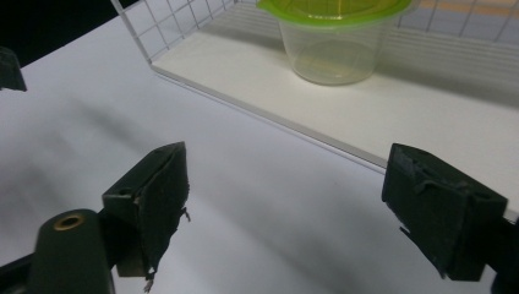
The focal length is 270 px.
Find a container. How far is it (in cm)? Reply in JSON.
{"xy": [334, 30], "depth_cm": 16.7}
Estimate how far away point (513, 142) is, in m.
0.160
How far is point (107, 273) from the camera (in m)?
0.048
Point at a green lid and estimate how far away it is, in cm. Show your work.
Pixel: (307, 12)
Edge pixels: (271, 13), (400, 13)
Size in pixels = 400 − 271 = 129 px
True size ≈ 8.4 cm
Distance = focal length × true size / size in pixels = 270 × 8.4 / 129 = 17.6 cm
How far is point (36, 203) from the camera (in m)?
0.212
